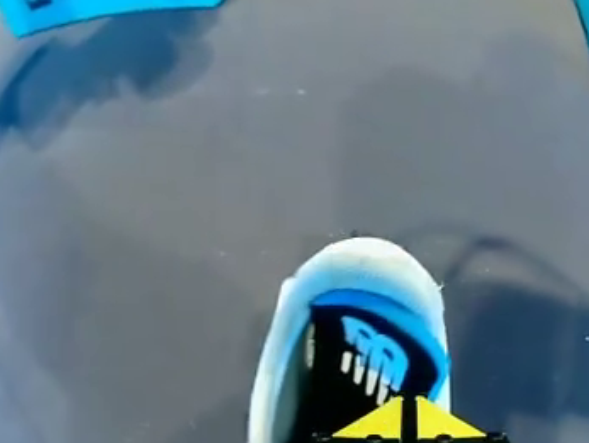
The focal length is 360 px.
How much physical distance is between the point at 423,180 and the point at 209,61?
8.01 inches

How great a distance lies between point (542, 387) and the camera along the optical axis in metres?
0.180

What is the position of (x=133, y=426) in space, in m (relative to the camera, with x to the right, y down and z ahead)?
(-0.120, 0.126, 0.195)

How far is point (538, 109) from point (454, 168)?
118 millimetres

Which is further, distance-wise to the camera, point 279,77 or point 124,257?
point 279,77

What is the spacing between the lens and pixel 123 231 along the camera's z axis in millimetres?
237

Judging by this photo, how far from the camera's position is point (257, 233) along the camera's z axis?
22.9 centimetres

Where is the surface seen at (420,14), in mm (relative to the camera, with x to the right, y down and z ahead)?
(103, -206, 293)

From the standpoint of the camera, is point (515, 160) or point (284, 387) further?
point (515, 160)

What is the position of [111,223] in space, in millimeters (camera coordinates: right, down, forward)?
(-138, -3, 240)

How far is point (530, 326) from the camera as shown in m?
0.195

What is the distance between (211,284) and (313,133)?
0.122 m

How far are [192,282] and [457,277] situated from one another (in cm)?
17.1

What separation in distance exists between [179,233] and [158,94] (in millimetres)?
126

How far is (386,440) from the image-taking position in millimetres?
74

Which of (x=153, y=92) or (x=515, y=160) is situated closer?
(x=515, y=160)

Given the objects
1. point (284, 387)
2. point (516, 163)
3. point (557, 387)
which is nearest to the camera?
point (284, 387)

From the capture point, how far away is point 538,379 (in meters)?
0.182

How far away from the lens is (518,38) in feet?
0.932

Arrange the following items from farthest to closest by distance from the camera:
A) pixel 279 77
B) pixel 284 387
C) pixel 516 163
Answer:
pixel 279 77 → pixel 516 163 → pixel 284 387

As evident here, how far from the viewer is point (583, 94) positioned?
0.259m

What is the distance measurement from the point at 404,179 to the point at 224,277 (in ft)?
0.443

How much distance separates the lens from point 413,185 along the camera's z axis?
0.763 feet
